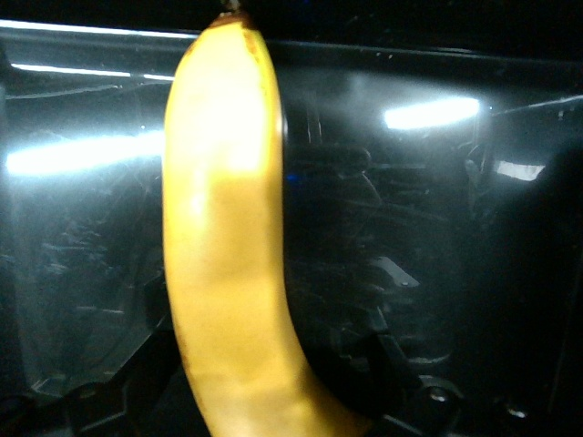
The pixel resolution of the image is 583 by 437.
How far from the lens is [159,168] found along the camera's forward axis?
13.4cm

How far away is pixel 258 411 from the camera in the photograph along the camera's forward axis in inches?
4.18

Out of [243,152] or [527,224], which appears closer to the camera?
[243,152]

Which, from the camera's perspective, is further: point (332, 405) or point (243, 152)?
point (332, 405)

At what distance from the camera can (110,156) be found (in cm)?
13.3

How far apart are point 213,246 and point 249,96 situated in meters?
0.042

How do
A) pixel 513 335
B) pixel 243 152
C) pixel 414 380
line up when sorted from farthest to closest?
pixel 513 335
pixel 414 380
pixel 243 152

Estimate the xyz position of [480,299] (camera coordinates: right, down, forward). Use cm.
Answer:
(7.4, 3.0, 13.9)

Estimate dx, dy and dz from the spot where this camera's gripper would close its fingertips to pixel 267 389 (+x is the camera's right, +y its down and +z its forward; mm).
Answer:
(2, -12, -59)

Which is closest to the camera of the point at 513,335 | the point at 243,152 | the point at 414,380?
the point at 243,152

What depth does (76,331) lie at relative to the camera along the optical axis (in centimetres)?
14.5

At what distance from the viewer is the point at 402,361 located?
0.419 ft

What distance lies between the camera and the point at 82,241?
13.9cm

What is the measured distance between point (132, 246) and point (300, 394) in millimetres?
84

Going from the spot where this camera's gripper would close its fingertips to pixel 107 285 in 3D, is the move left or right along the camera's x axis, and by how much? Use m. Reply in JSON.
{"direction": "left", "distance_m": 0.065}

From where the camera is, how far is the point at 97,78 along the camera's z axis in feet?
0.421

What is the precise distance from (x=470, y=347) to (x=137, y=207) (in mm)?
144

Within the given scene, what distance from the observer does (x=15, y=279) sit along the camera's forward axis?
0.142 m

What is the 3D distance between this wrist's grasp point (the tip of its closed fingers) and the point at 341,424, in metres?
0.054

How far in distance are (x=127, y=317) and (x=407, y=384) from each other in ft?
0.358

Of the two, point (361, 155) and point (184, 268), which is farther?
point (361, 155)

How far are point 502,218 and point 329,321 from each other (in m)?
0.078

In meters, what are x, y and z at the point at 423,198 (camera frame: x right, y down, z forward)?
(0.048, -0.009, 0.132)

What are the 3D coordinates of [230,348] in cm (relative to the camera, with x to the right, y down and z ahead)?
(-1.9, 3.7, 10.3)

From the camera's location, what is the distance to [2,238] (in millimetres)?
139

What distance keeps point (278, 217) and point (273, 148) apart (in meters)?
0.020
